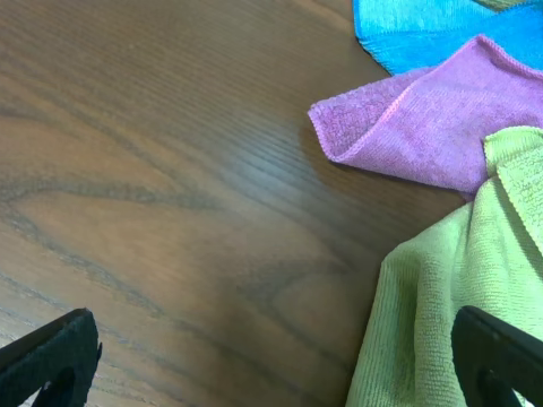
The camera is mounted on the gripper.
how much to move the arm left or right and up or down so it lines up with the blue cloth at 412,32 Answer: 4.5 inches to the right and 2.9 inches up.
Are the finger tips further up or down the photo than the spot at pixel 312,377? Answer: Up.
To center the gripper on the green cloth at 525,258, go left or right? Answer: Right.
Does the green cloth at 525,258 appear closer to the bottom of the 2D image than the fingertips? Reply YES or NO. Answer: NO.
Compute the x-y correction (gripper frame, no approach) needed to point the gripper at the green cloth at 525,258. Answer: 5.3 inches to the right and 1.4 inches down.
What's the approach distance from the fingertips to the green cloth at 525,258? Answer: 3.6 inches.
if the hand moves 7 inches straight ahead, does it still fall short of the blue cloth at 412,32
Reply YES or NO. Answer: YES.
